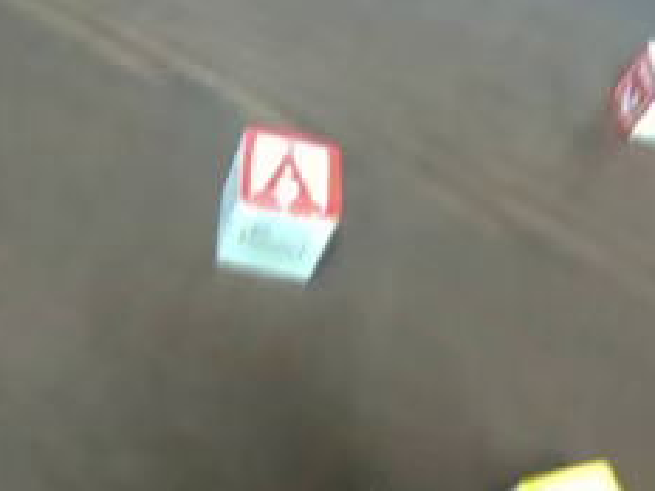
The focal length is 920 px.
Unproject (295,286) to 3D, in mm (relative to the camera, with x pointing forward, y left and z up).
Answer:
(285, 9, -12)

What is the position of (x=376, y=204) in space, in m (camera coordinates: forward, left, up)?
(0.317, -0.018, 0.014)

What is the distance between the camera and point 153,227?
282mm

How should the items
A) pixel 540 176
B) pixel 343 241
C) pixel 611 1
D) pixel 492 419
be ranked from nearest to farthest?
1. pixel 492 419
2. pixel 343 241
3. pixel 540 176
4. pixel 611 1

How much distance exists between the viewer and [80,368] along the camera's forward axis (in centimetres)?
24.8

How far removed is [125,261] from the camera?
0.272m

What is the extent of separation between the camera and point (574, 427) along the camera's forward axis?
285mm

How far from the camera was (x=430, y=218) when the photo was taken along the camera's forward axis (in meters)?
0.321

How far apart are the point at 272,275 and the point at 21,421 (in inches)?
3.34

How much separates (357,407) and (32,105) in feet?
0.459

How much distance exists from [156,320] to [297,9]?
0.162m

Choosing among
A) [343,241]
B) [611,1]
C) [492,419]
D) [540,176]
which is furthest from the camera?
[611,1]

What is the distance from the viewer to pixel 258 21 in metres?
0.357

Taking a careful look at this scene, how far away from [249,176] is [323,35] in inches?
4.71

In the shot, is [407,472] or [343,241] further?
[343,241]

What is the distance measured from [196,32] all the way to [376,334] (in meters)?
0.137

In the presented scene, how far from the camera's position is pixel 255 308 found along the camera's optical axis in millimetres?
276

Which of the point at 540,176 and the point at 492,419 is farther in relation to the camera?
the point at 540,176

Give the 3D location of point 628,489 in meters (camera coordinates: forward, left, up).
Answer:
(0.277, -0.093, -0.075)

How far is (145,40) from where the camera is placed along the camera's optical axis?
1.083 ft

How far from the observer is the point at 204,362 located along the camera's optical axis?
0.260 m

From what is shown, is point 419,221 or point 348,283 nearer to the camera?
point 348,283

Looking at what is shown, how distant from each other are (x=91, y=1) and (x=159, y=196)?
3.57 inches
